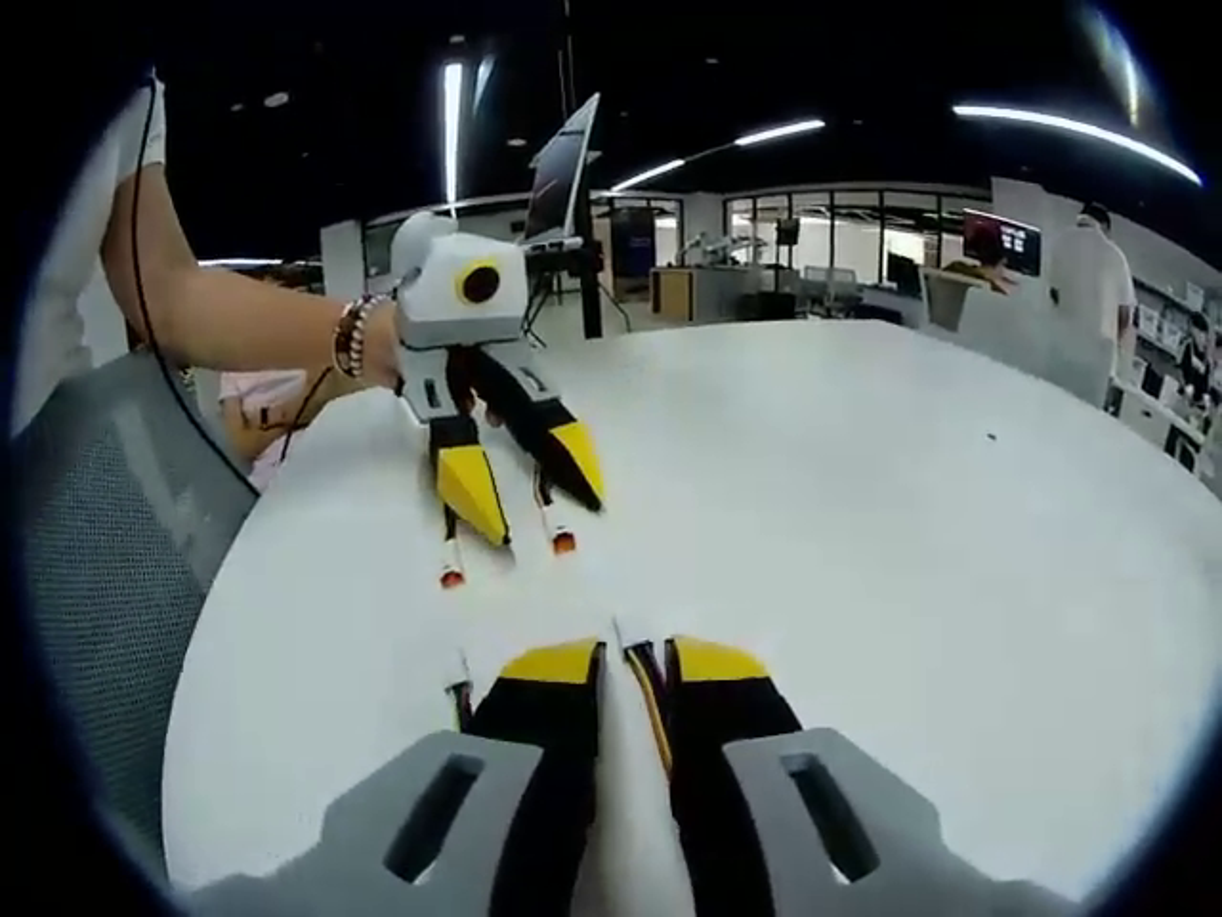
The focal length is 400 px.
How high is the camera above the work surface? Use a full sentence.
The lens's height over the work surface is 118mm.

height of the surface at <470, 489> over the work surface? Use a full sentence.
Relative to the work surface, the height of the surface at <470, 489> is 30mm.

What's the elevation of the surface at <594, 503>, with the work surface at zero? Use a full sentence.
Relative to the work surface, the height of the surface at <594, 503> is 0mm.

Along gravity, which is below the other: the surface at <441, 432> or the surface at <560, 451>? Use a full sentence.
The one that's lower is the surface at <560, 451>.

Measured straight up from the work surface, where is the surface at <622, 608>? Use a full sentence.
The surface at <622, 608> is 0mm above the work surface.

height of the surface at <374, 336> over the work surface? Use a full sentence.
Relative to the work surface, the height of the surface at <374, 336> is 95mm.

